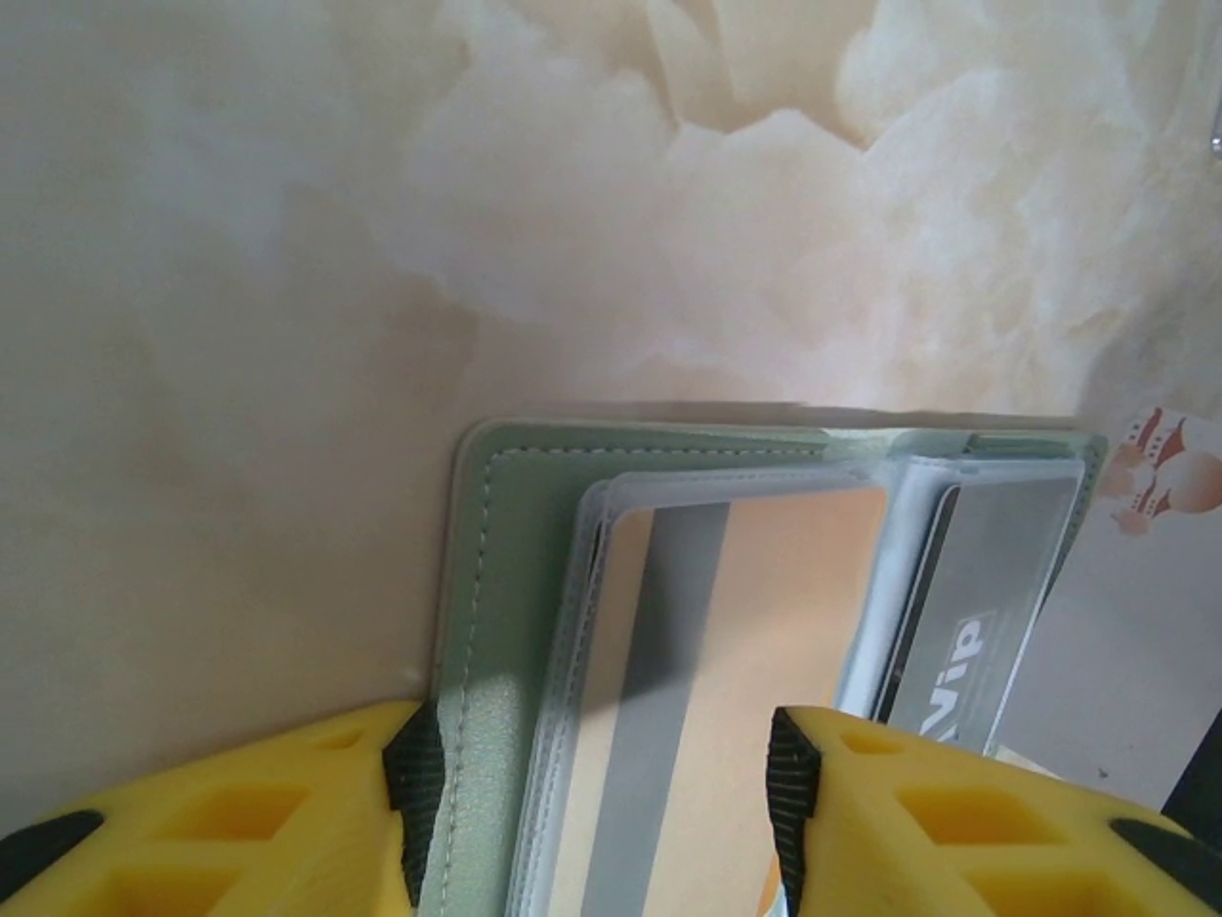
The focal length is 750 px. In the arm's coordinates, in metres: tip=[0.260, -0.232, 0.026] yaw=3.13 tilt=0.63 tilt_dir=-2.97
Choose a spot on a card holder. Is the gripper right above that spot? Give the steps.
Card holder: pixel (501, 574)
Spot straight below the gripper: (590, 725)
Offset right in the picture: about -0.008 m
Offset up in the picture: about 0.022 m
Picture right, in the arm's axes = (cos(yaw), sin(yaw)) = (cos(3.13), sin(3.13)) = (-1.000, 0.012)
Picture up, in the arm's axes = (-sin(yaw), cos(yaw)) = (-0.012, -1.000)
Move = offset right * picture right + offset up * picture up = -0.008 * (-1.000, 0.012) + 0.022 * (-0.012, -1.000) = (0.008, -0.022) m
Target = tip + move = (0.260, -0.232) + (0.008, -0.022) = (0.268, -0.254) m
Distance to move = sqrt(0.008^2 + (-0.022)^2) = 0.023 m
Lined up (within 0.02 m)? 0.023 >= 0.02, so no
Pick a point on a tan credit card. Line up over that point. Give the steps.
Tan credit card: pixel (764, 631)
Spot straight below the gripper: (590, 725)
Offset right in the picture: about 0.031 m
Offset up in the picture: about 0.003 m
Picture right, in the arm's axes = (cos(yaw), sin(yaw)) = (cos(3.13), sin(3.13)) = (-1.000, 0.012)
Picture up, in the arm's axes = (-sin(yaw), cos(yaw)) = (-0.012, -1.000)
Move = offset right * picture right + offset up * picture up = 0.031 * (-1.000, 0.012) + 0.003 * (-0.012, -1.000) = (-0.031, -0.003) m
Target = tip + move = (0.260, -0.232) + (-0.031, -0.003) = (0.229, -0.235) m
Distance to move = sqrt((-0.031)^2 + (-0.003)^2) = 0.031 m
Already lined up (within 0.02 m)? 0.031 >= 0.02, so no
